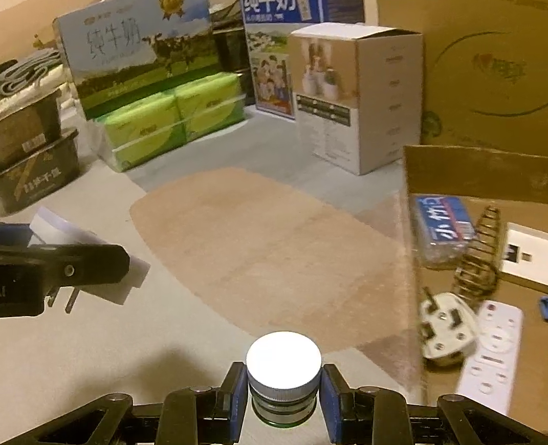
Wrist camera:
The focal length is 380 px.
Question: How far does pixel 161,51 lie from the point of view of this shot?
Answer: 24.3 in

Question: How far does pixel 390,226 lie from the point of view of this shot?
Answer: 15.5 in

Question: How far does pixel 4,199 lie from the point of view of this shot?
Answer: 22.1 in

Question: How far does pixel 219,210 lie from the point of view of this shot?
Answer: 18.1 in

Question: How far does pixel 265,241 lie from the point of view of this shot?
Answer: 15.6 in

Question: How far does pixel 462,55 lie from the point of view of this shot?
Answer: 16.3 in

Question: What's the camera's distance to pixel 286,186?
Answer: 19.2 in

